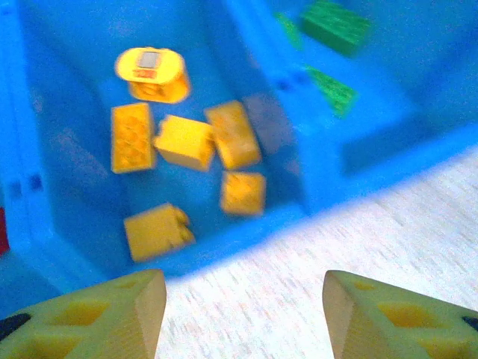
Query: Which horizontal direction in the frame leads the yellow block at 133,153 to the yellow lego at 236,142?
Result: right
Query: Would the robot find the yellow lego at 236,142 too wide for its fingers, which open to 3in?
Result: no
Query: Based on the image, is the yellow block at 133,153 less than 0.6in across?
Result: no
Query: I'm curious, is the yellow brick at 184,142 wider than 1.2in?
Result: yes
